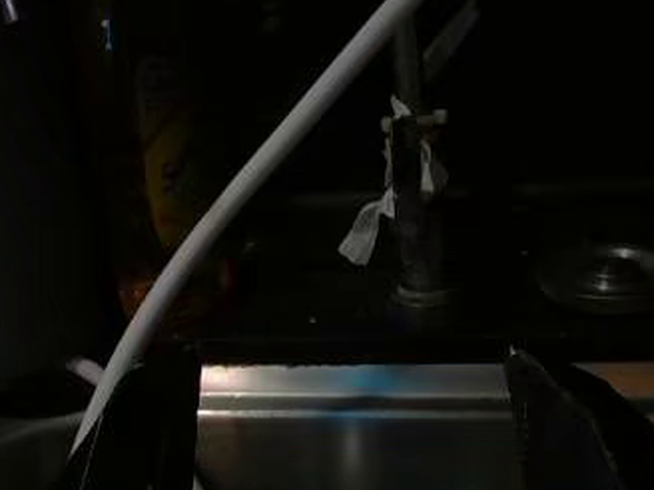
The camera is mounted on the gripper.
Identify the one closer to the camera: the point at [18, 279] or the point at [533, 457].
the point at [533, 457]
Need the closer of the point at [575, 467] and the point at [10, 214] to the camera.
the point at [575, 467]
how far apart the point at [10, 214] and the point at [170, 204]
8.7 cm
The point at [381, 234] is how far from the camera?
45.4 cm
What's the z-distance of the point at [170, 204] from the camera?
45.6 cm
